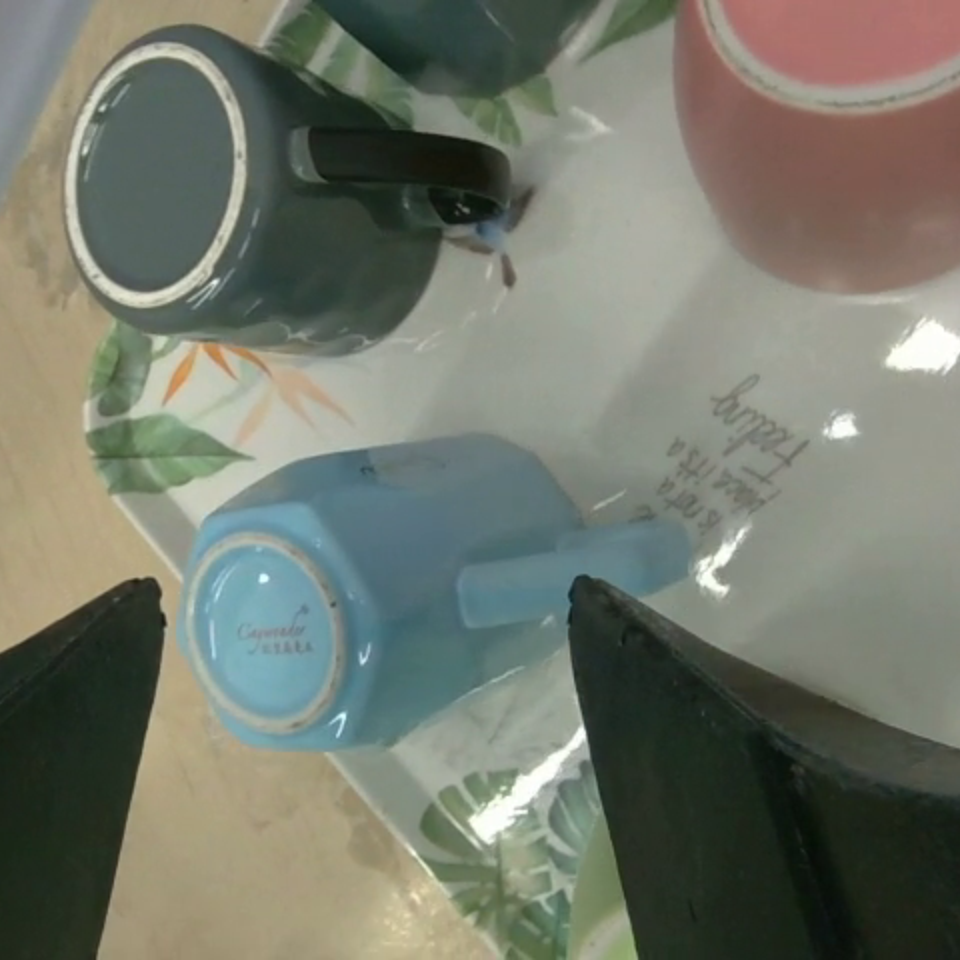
Which way should the tray at (x=867, y=431) slide to reach the nearer side edge of the photo, right or left?
Answer:
Right
Is the strip of image to the left of the tray at (x=867, y=431) narrower than the strip to its right?
Answer:
No
For someone facing the lens head-on, which arm, left or right, would have to reach across their body to touch the pink mug at (x=885, y=115)?
Answer:
Right
